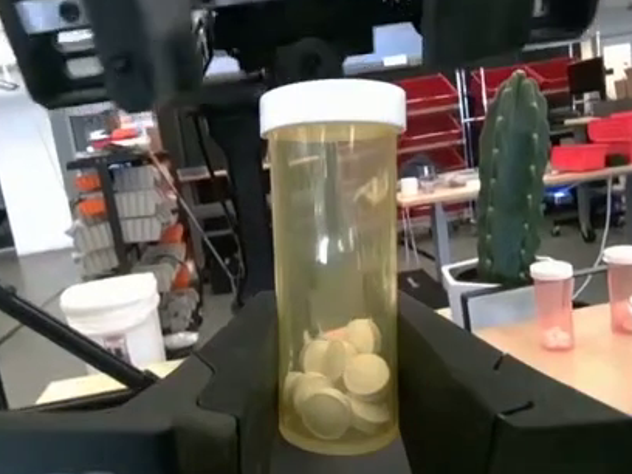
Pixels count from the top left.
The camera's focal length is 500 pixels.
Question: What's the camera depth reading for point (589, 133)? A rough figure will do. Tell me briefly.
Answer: 112 in or so.

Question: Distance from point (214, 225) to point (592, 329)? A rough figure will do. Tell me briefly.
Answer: About 142 in.

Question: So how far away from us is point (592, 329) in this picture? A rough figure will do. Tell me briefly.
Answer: The camera is 16 in from point (592, 329).

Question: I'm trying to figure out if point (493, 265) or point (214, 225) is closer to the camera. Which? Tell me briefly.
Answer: Point (493, 265) is nearer the lens.

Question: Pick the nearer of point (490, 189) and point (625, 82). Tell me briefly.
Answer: Looks like point (490, 189).

